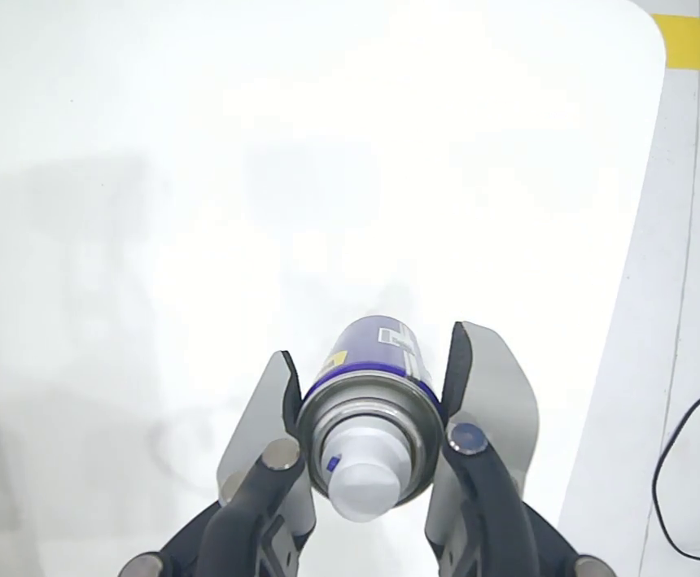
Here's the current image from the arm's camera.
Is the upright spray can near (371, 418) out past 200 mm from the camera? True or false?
false
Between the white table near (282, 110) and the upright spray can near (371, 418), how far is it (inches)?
~6.6 in
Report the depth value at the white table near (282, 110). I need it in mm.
~207 mm
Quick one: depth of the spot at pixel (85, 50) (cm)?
~21.3 cm
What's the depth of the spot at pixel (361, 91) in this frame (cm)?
~20.2 cm
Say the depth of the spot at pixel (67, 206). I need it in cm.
~22.4 cm
